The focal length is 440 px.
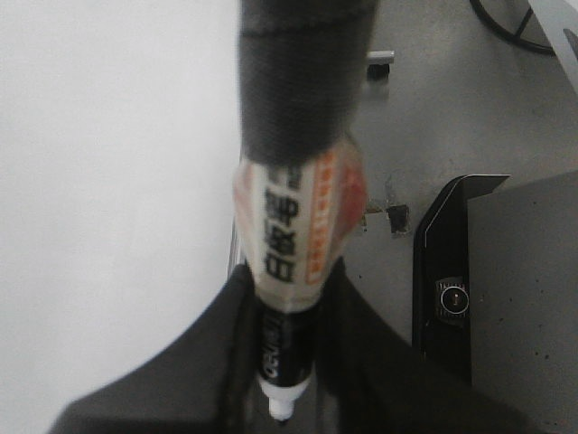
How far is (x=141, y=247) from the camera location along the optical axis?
13.42 inches

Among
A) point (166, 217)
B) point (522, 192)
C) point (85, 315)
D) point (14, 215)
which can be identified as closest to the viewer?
point (14, 215)

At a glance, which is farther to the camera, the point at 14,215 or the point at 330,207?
the point at 14,215

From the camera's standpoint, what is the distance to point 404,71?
1.215 m

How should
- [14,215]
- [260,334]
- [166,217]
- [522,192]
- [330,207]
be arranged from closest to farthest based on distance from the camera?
[330,207]
[260,334]
[14,215]
[166,217]
[522,192]

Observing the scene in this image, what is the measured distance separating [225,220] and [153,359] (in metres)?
0.331

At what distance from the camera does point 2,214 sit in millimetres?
278

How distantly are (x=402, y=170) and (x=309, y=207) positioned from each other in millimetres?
1102

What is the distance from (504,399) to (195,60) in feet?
2.057

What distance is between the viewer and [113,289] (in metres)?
0.324

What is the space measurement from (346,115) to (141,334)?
315 mm

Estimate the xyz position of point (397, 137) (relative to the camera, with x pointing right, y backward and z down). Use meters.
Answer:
(0.284, -1.167, -0.155)

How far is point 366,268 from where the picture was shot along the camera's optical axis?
3.316ft

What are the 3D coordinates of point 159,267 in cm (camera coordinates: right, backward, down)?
(-10.3, -35.2, 5.6)

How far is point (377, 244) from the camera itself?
102.3 cm

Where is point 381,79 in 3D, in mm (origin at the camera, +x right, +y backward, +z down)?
(253, -1223, -324)

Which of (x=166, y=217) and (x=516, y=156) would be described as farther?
(x=516, y=156)

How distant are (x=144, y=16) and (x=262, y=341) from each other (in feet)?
1.065

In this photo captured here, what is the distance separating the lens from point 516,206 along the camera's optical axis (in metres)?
0.659

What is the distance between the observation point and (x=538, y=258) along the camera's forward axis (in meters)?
0.592

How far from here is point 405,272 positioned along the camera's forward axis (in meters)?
0.992

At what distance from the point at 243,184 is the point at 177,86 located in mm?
311

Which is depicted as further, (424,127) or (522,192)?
(424,127)
